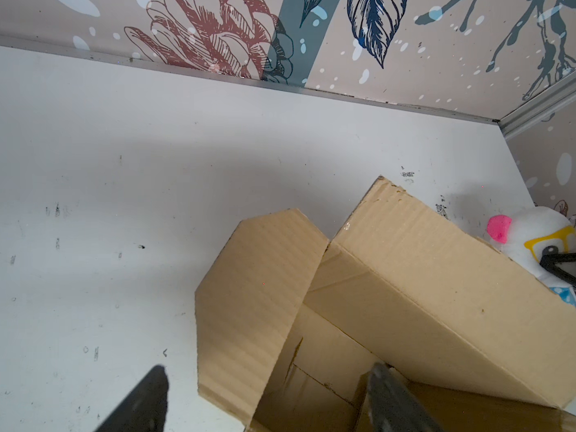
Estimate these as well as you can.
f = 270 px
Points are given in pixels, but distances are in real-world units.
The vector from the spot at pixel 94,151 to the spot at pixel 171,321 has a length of 0.220 m.
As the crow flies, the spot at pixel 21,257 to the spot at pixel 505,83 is 0.891 m.
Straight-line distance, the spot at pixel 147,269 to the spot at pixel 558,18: 0.762 m.
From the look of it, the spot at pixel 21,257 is 0.263 m from the camera.
